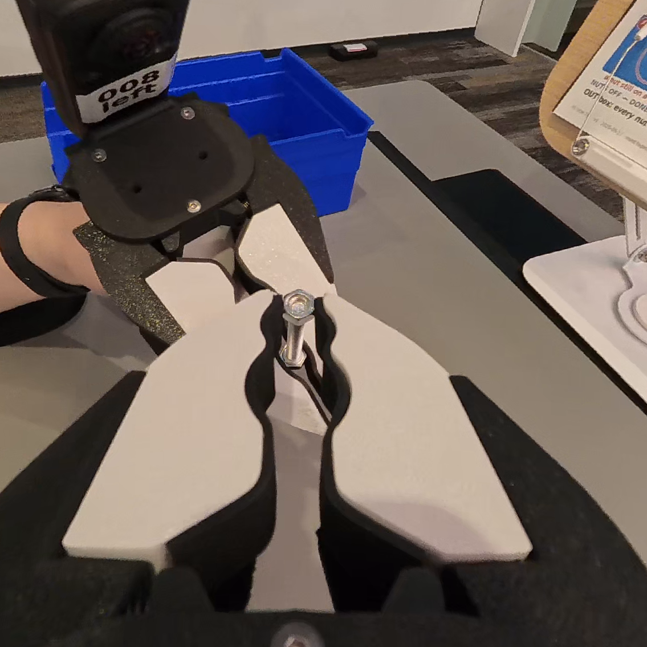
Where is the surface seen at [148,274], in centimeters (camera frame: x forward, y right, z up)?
(17.5, -6.8, 1.9)

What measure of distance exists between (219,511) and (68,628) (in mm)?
22

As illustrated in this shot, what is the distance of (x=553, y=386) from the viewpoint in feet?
1.240

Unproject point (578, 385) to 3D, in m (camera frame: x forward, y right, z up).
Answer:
(0.381, 0.204, -0.051)

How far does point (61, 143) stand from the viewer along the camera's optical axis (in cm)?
49.4

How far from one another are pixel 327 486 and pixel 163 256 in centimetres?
13.4

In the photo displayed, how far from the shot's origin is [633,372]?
388mm

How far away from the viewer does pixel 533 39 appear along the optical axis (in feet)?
10.485

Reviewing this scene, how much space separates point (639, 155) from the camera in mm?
331

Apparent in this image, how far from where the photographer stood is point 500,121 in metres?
2.394

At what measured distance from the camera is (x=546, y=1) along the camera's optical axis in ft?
9.943

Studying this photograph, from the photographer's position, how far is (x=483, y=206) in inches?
21.44

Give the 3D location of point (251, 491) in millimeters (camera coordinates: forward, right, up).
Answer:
(69, -11, -26)

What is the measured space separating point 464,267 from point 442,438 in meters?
0.413

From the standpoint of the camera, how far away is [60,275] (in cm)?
27.6
